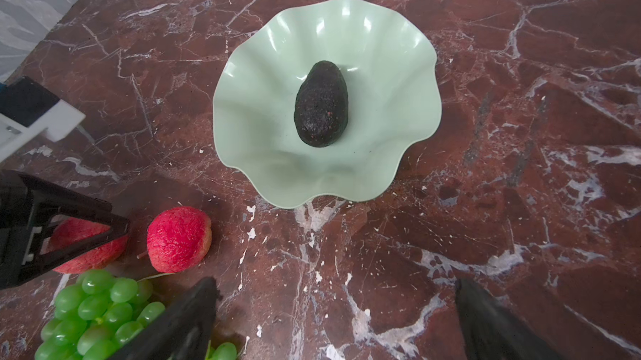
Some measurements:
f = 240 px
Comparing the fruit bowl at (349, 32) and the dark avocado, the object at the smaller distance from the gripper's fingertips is the dark avocado.
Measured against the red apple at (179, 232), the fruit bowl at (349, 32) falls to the right in the image.
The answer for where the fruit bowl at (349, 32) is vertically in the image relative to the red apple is up.
